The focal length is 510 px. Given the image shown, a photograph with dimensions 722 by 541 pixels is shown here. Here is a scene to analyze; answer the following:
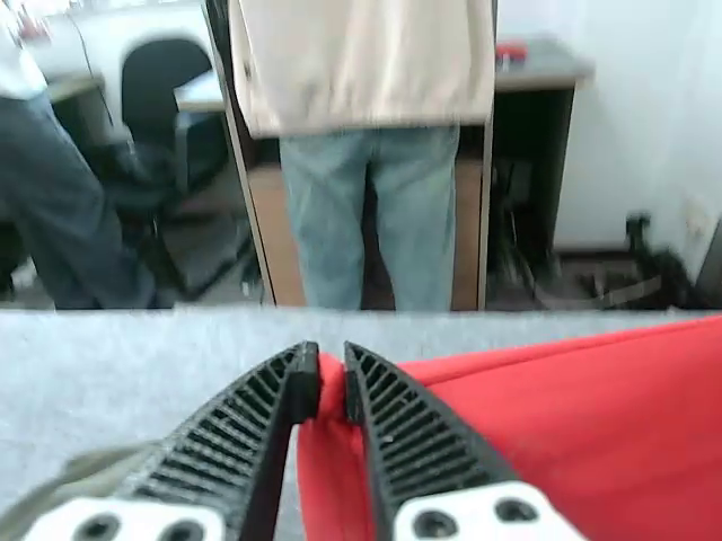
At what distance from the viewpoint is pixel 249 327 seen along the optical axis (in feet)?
1.547

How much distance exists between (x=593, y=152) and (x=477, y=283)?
650 mm

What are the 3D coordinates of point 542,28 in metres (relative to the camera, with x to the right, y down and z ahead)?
(0.530, -0.652, 1.424)

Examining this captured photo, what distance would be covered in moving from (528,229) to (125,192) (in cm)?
138.2

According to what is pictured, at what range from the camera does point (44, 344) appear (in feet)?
1.566

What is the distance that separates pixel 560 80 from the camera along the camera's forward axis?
4.342ft

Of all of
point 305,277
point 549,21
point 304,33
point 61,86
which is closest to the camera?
point 304,33

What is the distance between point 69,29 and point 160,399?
5.823 ft

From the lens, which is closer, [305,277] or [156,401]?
[156,401]

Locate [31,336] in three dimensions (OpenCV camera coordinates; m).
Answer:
(-0.303, 0.068, 0.490)

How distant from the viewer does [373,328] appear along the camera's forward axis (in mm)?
454

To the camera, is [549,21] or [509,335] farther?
[549,21]

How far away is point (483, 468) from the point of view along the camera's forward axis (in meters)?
0.084

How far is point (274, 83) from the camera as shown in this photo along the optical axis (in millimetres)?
842

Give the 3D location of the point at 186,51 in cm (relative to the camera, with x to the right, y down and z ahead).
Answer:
(-54.2, -71.0, 171.5)

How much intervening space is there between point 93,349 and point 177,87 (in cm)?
152.4

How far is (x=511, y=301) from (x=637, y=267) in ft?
1.460

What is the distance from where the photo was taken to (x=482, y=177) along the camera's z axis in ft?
3.550

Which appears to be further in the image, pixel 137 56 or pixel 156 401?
pixel 137 56

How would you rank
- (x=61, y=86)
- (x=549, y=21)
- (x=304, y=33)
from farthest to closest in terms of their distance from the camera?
1. (x=61, y=86)
2. (x=549, y=21)
3. (x=304, y=33)

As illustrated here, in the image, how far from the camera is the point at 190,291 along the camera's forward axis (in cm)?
181.3

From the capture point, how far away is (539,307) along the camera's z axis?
159.3 centimetres

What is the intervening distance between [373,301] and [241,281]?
0.811m
